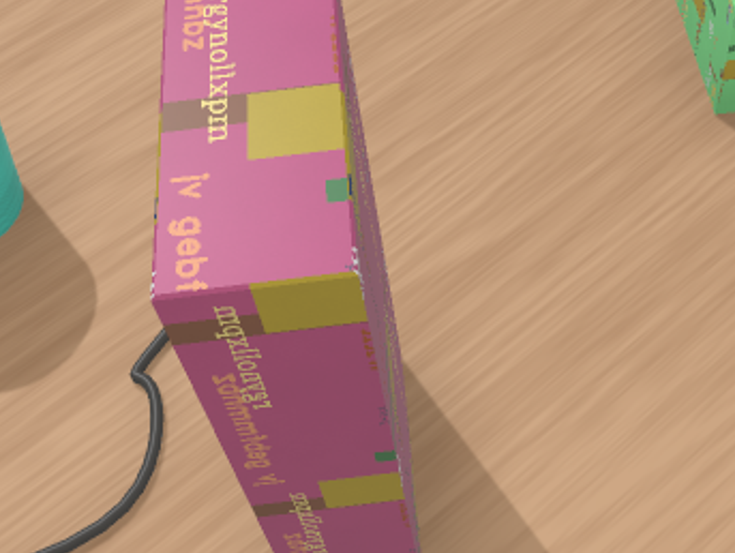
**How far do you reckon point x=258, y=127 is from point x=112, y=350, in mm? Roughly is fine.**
approximately 238 millimeters

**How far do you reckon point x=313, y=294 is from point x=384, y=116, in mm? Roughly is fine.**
approximately 294 millimeters

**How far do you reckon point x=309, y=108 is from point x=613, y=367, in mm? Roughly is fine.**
approximately 227 millimeters

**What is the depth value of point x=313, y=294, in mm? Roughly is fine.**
approximately 232 millimeters

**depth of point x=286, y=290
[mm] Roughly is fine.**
approximately 230 millimeters

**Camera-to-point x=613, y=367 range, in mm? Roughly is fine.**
approximately 440 millimeters

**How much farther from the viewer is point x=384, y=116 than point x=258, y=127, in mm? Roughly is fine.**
approximately 266 millimeters

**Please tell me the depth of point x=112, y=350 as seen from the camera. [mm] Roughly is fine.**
approximately 467 millimeters

